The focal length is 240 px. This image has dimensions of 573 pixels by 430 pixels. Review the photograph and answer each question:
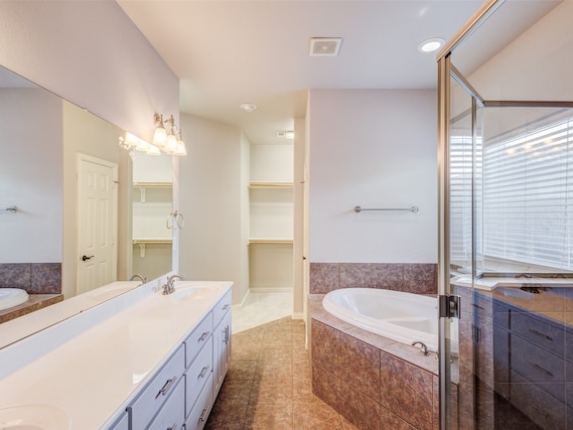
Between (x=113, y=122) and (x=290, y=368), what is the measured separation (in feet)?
7.50

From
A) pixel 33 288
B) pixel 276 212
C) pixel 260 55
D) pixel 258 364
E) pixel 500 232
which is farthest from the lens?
pixel 276 212

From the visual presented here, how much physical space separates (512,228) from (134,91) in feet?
8.27

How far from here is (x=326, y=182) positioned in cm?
240

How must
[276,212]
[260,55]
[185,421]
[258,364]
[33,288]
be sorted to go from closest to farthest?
1. [33,288]
2. [185,421]
3. [260,55]
4. [258,364]
5. [276,212]

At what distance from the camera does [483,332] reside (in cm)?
144

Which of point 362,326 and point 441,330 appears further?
point 362,326

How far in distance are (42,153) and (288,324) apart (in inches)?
108

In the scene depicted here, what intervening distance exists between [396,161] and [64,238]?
2.52m

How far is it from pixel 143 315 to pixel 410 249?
2269 millimetres

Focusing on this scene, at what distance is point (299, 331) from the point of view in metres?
2.83

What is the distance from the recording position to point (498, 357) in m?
1.44

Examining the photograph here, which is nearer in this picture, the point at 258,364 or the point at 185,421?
the point at 185,421

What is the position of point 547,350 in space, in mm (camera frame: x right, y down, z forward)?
(1404, 730, 1281)

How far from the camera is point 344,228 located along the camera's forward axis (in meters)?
2.41

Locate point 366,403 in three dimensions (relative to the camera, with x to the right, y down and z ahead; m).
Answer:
(0.50, 1.17, 1.51)

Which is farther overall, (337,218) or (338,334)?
(337,218)

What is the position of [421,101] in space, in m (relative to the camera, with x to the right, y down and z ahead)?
(1.33, -1.12, 2.38)

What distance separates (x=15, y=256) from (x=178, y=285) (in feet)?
3.84

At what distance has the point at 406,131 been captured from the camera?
93.8 inches

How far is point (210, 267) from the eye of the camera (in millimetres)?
3329

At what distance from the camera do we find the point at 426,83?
226 cm

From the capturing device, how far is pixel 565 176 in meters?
1.21
